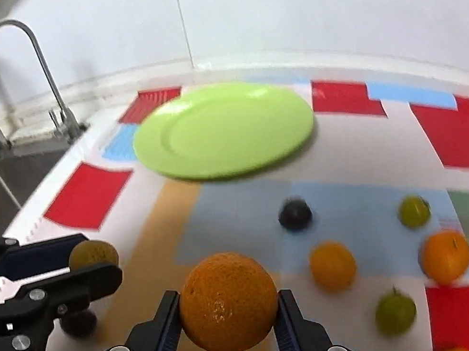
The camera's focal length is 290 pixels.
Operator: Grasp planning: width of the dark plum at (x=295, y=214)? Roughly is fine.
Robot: 3 cm
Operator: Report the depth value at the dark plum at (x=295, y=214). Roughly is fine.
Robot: 22 cm
